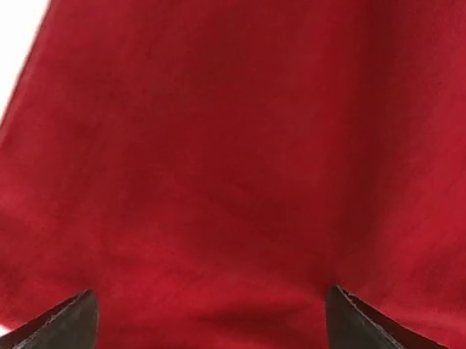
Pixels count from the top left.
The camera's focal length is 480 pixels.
(1) Does the extended centerline of the gripper come within 2 cm of the red cloth at <243, 131>?
Solution: no
(2) depth from camera for the red cloth at <243, 131>
(in cm) Round it.
Solution: That's 14 cm.
